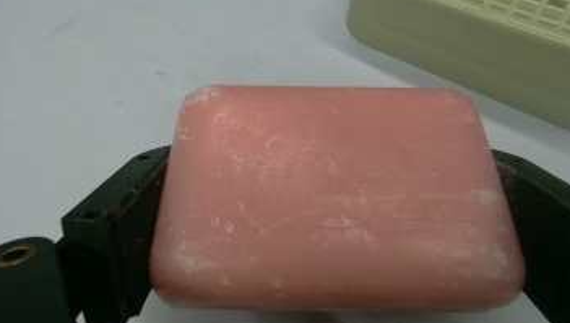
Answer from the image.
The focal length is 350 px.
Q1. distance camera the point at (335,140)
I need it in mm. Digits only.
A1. 79

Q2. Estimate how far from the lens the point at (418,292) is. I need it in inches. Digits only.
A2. 2.6

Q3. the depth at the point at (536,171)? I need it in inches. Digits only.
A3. 3.0

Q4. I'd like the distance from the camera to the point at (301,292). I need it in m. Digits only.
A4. 0.066

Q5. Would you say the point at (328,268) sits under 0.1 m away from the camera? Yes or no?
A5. Yes.

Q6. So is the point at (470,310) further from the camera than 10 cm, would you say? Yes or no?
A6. No.

